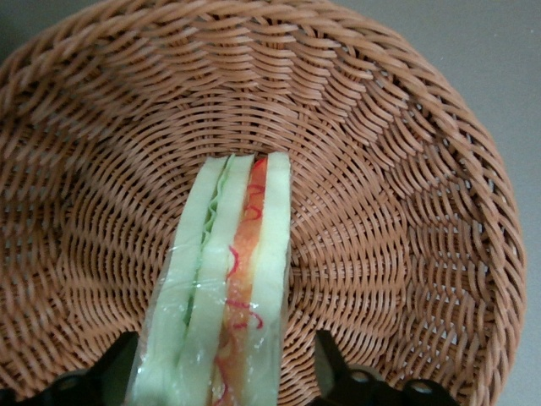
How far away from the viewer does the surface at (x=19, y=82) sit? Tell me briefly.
Depth: 5.7 inches.
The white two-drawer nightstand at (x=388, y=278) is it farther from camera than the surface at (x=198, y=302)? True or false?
There isn't a white two-drawer nightstand in this view.
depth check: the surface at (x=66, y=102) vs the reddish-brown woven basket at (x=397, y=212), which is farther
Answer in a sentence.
My answer is the reddish-brown woven basket at (x=397, y=212).
